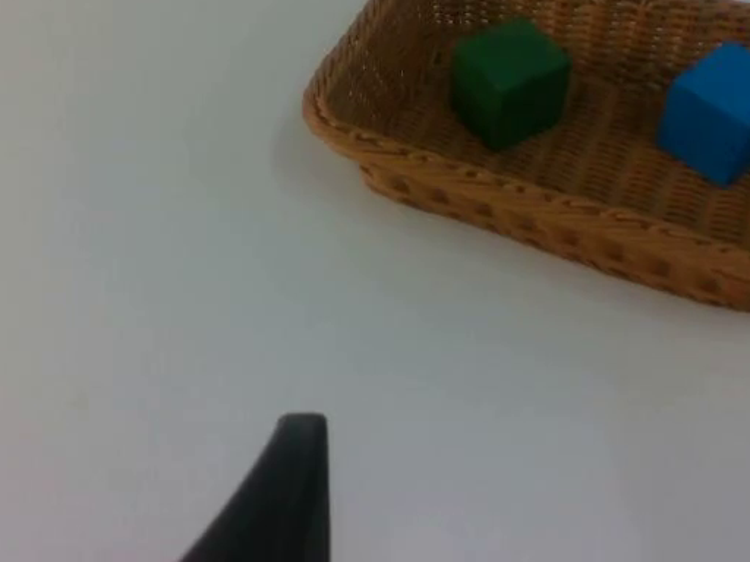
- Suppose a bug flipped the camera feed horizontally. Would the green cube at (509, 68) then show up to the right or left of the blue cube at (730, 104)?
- Right.
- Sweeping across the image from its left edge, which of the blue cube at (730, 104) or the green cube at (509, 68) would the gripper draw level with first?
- The green cube.
